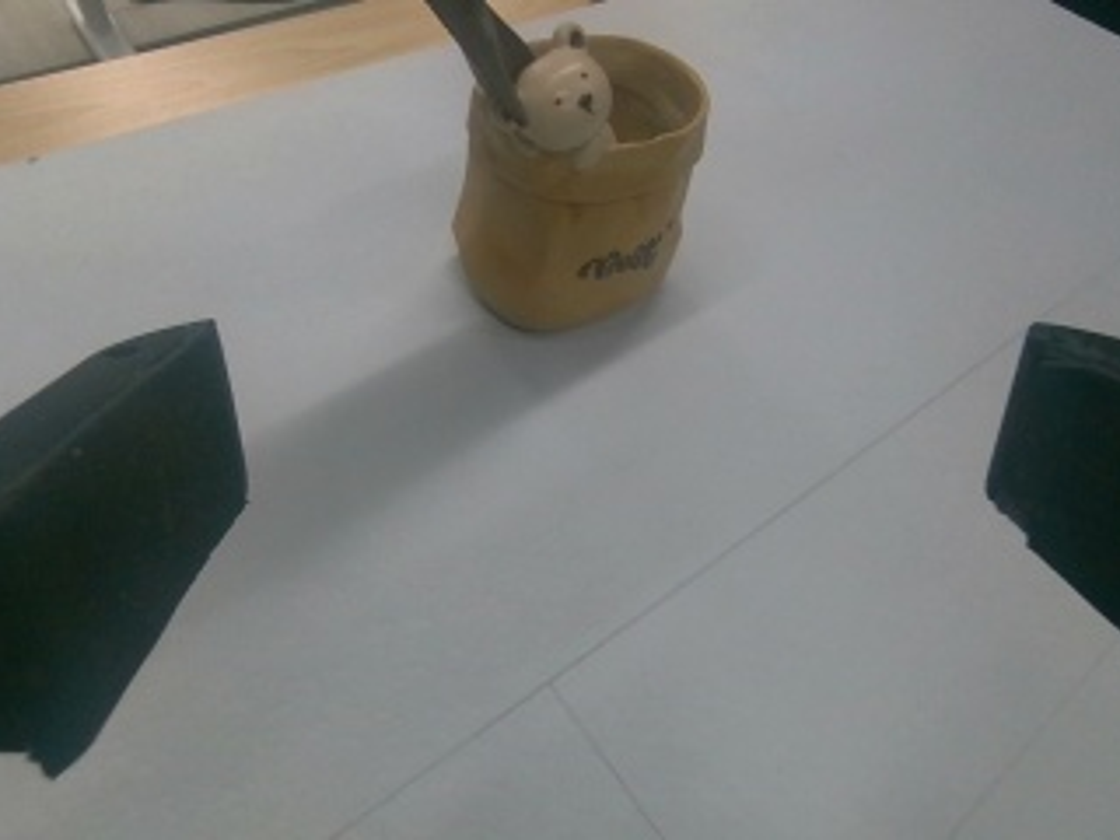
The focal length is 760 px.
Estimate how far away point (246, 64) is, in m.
0.404
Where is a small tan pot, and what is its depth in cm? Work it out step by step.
Pixel: (565, 229)
Endpoints: (465, 169), (684, 197)
Size in pixels = sqrt((684 - 465)^2 + (197 - 169)^2) = 221 px
True size: about 7.4 cm
Distance = focal length * true size / size in pixels = 760 * 7.4 / 221 = 25.4 cm
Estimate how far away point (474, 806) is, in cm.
18.8
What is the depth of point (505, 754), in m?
0.196
